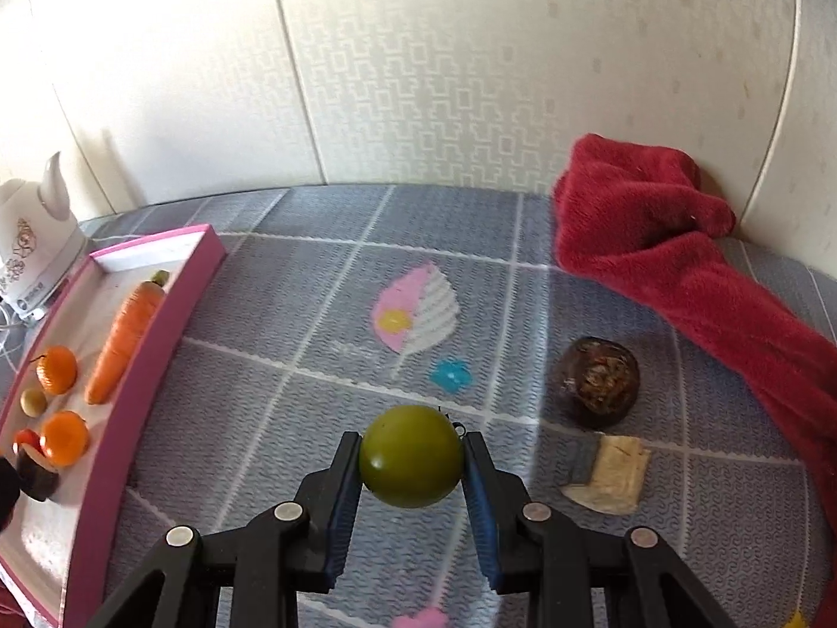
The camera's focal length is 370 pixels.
**Question:** Across, is the green fruit at x=411, y=451 bigger than 2 inches? (yes/no)
**Answer:** no

**Question:** Tell me: the green fruit at x=411, y=451 or the grey cloth, which is nearer the camera?
**Answer:** Looking at the green fruit at x=411, y=451 and the grey cloth, the camera sits closer to the green fruit.

**Question:** how far away is the long red towel from the camera in this shot
Use inches.
**Answer:** Seen from the camera, the long red towel lies at a depth of 6.3 inches.

